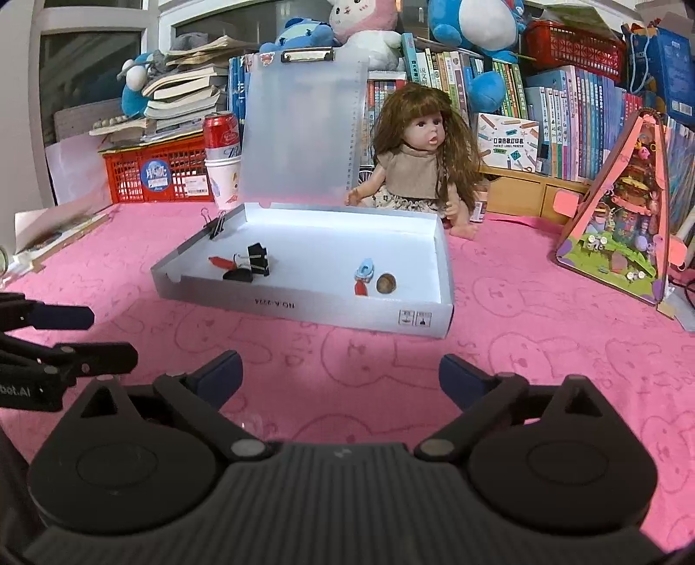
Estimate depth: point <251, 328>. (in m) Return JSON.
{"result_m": 0.271}
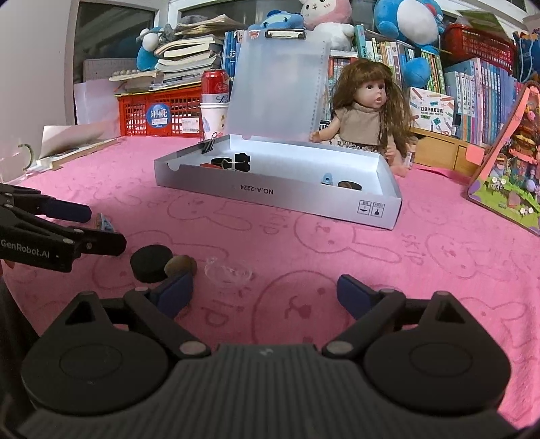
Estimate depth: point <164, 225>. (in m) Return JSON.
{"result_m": 0.224}
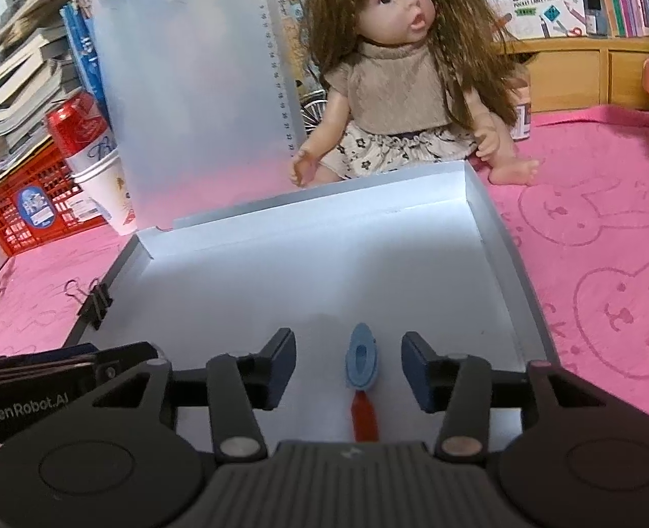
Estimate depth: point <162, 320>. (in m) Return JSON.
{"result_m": 0.263}
